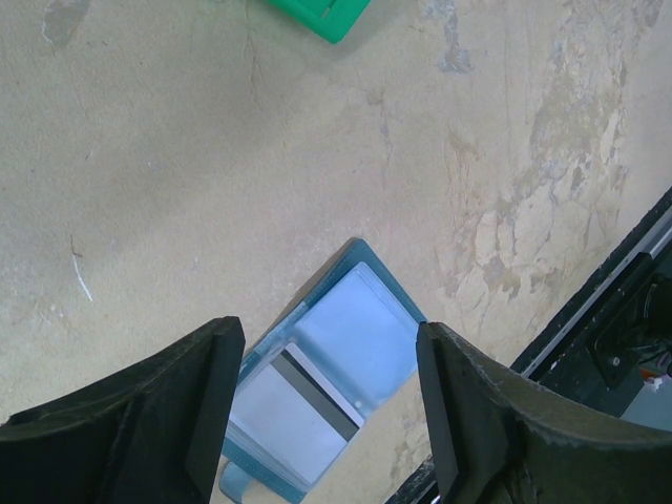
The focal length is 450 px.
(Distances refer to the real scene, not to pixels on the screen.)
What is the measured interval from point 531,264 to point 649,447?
0.380m

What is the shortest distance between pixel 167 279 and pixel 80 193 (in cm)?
6.2

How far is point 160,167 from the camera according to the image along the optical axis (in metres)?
0.249

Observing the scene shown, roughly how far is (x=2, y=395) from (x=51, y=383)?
21 mm

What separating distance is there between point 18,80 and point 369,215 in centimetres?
20.4

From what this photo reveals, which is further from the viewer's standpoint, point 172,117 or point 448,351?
point 172,117

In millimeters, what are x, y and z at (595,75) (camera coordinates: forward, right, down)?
(403, 237, -161)

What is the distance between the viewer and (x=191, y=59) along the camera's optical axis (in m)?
0.250

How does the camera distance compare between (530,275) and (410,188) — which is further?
(530,275)

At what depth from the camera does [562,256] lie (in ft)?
1.342

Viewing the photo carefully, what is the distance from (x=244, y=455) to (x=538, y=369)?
274 millimetres

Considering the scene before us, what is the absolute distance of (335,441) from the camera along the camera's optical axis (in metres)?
0.303

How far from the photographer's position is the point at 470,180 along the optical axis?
34.9 centimetres

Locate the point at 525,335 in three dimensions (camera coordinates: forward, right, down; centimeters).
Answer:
(39.8, 17.0, 7.5)

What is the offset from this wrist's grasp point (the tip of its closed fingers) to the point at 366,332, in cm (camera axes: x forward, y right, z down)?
(15.6, 2.3, 2.9)

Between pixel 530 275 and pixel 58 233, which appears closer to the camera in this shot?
pixel 58 233

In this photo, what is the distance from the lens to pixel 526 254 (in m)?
0.387

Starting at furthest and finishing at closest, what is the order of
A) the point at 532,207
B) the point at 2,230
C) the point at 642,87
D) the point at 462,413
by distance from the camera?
the point at 642,87 > the point at 532,207 > the point at 2,230 > the point at 462,413

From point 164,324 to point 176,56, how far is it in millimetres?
148

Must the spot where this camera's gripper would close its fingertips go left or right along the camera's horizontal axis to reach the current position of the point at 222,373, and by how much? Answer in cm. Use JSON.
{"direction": "left", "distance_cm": 3.0}

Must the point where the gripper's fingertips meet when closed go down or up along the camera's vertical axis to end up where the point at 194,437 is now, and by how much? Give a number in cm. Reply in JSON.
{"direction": "down", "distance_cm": 1.8}

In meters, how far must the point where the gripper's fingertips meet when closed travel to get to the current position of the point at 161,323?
0.147

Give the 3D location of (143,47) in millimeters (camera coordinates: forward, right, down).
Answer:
(238, -100, -106)

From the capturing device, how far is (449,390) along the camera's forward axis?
10.7 cm

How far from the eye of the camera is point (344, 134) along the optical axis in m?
0.296

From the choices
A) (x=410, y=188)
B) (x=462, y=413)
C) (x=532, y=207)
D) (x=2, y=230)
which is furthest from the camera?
(x=532, y=207)

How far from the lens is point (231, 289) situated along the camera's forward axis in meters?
0.274
